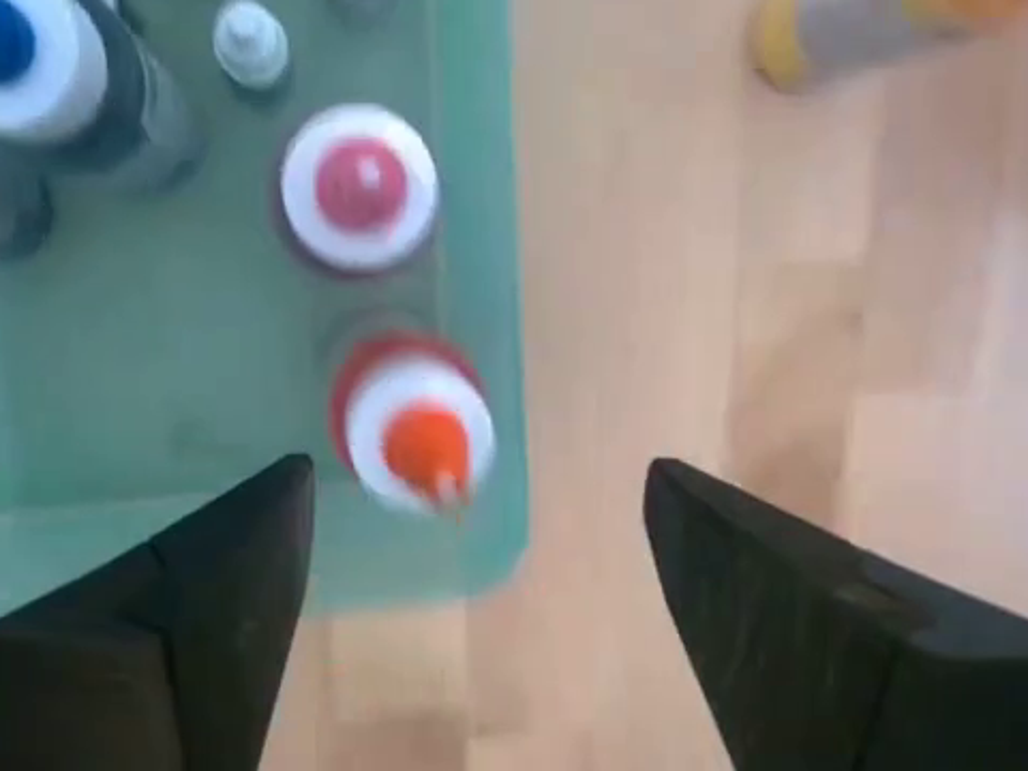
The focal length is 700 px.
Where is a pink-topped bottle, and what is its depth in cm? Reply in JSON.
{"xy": [358, 191], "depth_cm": 12.0}
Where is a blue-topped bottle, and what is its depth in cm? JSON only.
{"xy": [33, 67], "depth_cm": 11.0}
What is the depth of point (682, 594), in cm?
10.0
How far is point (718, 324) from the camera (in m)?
0.24
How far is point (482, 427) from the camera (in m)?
0.14
